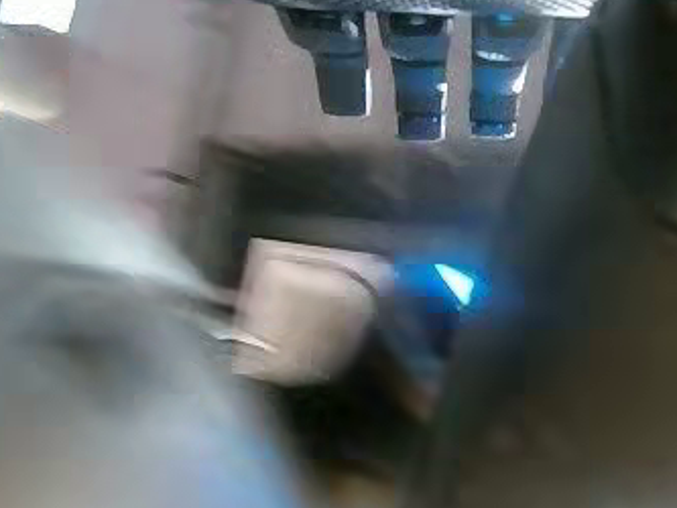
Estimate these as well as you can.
* **depth of the surface at (527,226):** 7.3 centimetres
* **point-to-point distance the surface at (527,226)–the surface at (657,450):** 3.3 centimetres
* **closest between the surface at (564,315) and the surface at (450,409):** The surface at (564,315)
* **camera-to-surface at (657,450) distance:** 7.4 centimetres
* **camera-to-surface at (619,114) distance:** 5.8 centimetres
* **the surface at (499,448) depth:** 8.6 centimetres
